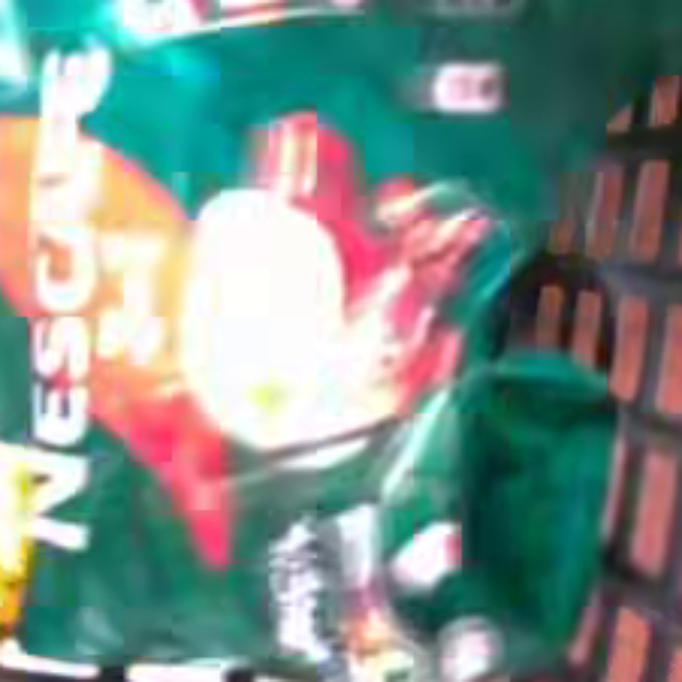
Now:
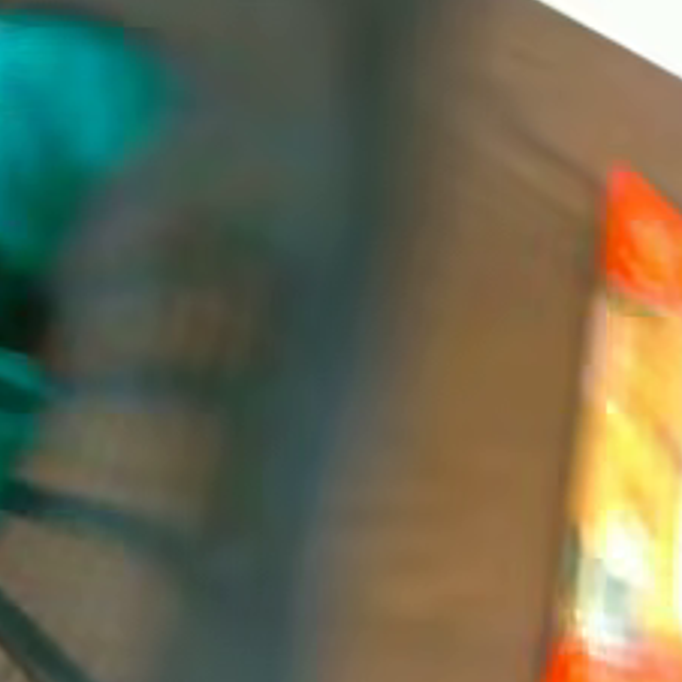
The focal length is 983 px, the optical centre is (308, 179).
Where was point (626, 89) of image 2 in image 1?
out of view
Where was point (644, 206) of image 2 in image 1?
out of view
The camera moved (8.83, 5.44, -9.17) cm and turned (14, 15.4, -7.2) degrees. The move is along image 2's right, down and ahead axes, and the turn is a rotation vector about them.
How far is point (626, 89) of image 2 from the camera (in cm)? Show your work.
Match in image 1: out of view, so can't triangulate
Depth by eye ≈ 61.1 cm
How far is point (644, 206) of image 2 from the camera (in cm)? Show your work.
Match in image 1: out of view, so can't triangulate
Depth by eye ≈ 58.5 cm
